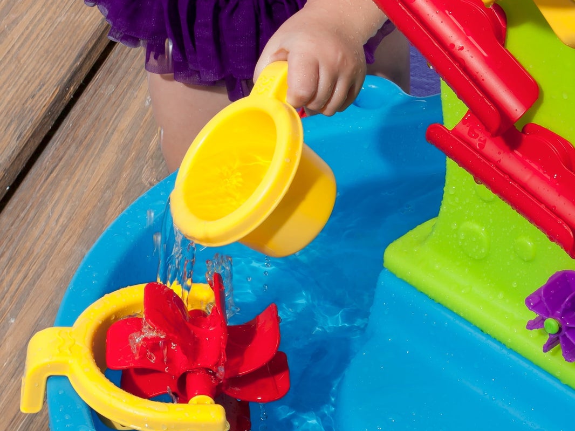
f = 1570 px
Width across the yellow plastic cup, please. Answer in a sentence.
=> The yellow plastic cup is roughly 0.4 ft across.
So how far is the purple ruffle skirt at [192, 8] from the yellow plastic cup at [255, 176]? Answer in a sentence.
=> The segment joining the purple ruffle skirt at [192, 8] and the yellow plastic cup at [255, 176] has a length of 1.3 ft.
